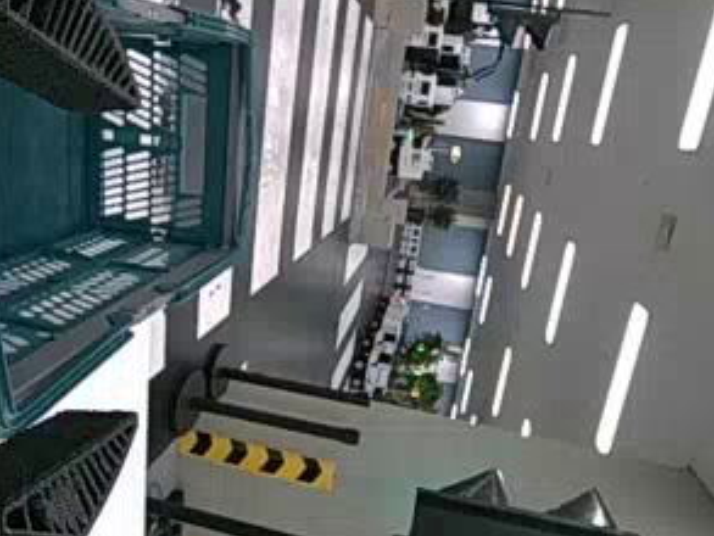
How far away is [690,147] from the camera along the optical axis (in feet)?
11.939

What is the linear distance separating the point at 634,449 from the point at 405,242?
908.9 cm

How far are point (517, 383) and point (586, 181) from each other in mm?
3198

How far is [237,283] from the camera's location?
121.33 inches

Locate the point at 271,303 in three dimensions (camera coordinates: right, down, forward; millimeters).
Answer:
(-631, 260, 3883)

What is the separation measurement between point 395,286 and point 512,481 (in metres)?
10.151

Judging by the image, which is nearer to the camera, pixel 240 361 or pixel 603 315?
pixel 240 361

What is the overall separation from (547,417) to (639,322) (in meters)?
2.440

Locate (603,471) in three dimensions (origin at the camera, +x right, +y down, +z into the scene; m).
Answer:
(1.315, 1.092, 2.881)

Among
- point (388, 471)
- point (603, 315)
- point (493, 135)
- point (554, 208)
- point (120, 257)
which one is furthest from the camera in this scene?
point (493, 135)

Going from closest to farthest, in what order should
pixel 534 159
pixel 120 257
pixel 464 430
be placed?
pixel 120 257 < pixel 464 430 < pixel 534 159

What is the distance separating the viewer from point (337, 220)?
580.8cm

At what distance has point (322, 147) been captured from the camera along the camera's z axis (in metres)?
4.526

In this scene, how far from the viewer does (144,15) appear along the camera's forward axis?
29.4 cm

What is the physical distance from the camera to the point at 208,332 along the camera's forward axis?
2.800 m

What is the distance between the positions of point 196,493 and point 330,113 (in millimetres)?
3198

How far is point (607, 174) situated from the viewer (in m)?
5.411

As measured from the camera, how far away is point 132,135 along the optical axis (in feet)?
1.545

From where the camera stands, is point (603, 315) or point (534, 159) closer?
point (603, 315)

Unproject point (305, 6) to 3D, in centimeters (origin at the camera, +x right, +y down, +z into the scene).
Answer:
(-33.6, -171.2, 340.0)

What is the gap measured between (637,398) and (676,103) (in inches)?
87.43

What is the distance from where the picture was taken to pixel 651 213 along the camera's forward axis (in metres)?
4.120

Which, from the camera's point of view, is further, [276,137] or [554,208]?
[554,208]
